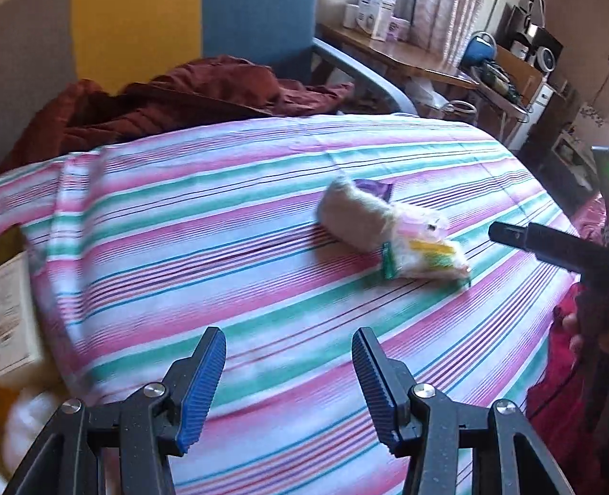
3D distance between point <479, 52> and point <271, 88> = 172.3 cm
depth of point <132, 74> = 62.1 cm
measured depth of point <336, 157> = 38.7 cm
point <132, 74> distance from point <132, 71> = 0.7 cm
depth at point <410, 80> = 96.2 cm
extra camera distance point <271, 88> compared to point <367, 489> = 34.4 cm
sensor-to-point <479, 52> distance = 131.6 cm
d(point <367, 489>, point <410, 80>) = 120.7 cm
